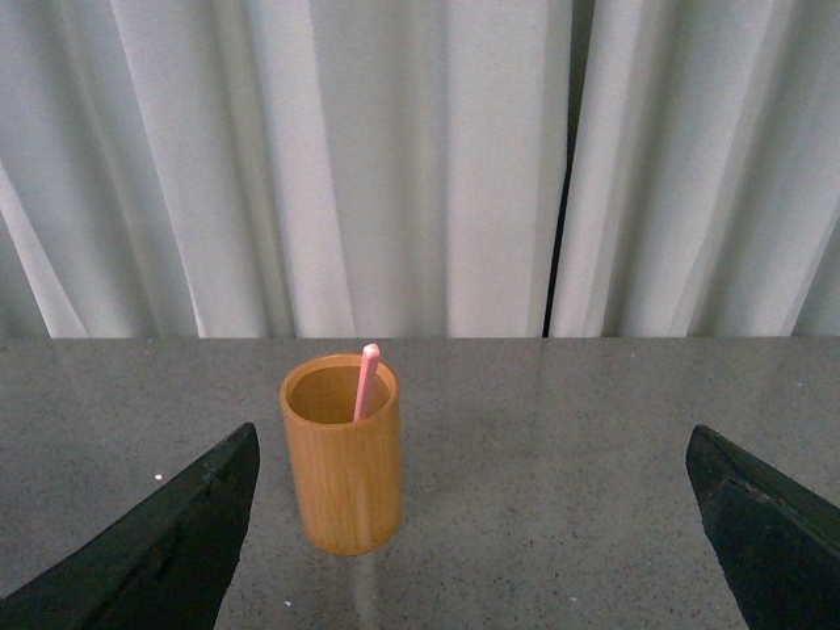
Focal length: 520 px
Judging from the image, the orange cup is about 149 millimetres long.
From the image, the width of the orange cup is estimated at 75 millimetres.
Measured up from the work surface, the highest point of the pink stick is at 203 millimetres.
